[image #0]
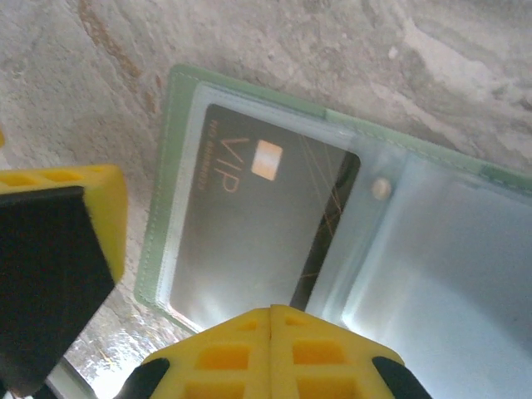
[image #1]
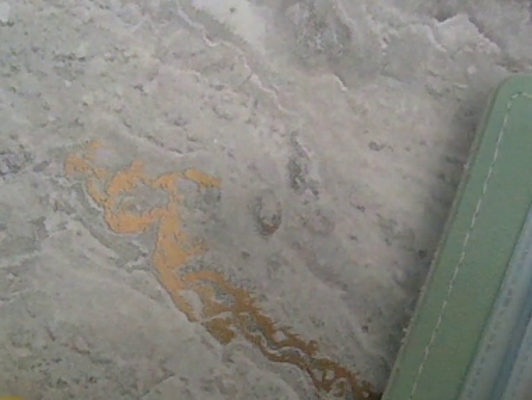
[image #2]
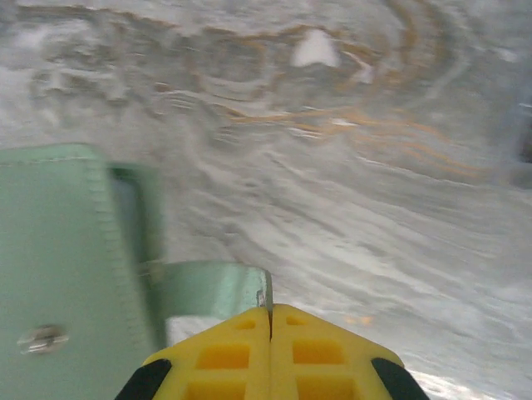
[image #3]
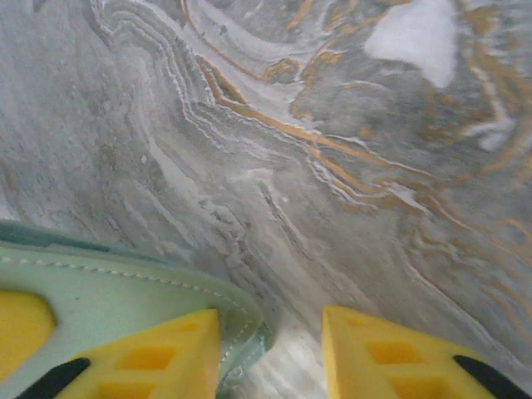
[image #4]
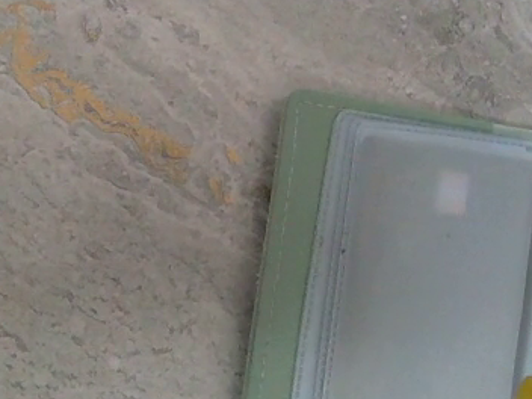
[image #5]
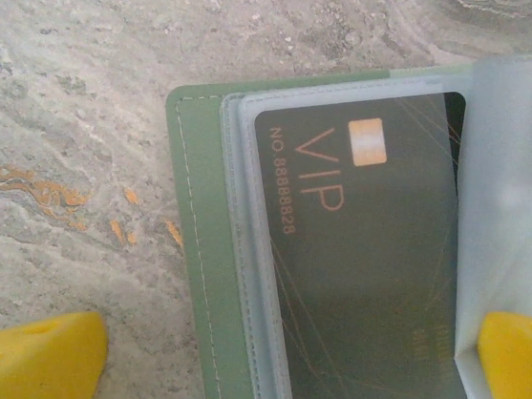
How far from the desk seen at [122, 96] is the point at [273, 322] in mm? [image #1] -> 49
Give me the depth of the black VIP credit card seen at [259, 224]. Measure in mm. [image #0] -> 115
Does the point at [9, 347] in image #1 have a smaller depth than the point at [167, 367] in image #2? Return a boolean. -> False
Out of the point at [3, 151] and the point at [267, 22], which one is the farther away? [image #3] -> point at [3, 151]
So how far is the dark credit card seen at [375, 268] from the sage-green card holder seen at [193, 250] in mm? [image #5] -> 44
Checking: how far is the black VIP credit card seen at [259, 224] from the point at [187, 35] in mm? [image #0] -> 74
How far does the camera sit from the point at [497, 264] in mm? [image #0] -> 83
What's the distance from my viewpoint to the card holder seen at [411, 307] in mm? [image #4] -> 155
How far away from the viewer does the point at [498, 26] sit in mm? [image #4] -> 168
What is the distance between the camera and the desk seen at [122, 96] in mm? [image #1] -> 101
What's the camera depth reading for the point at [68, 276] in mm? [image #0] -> 88
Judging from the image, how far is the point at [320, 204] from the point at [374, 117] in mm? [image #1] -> 19
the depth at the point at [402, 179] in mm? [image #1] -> 99
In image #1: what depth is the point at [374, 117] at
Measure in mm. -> 100
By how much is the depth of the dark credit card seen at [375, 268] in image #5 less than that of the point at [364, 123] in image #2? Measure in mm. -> 56
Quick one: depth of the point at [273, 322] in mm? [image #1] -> 99
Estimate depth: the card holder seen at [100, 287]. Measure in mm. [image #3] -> 81
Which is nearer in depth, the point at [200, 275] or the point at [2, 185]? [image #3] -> point at [200, 275]
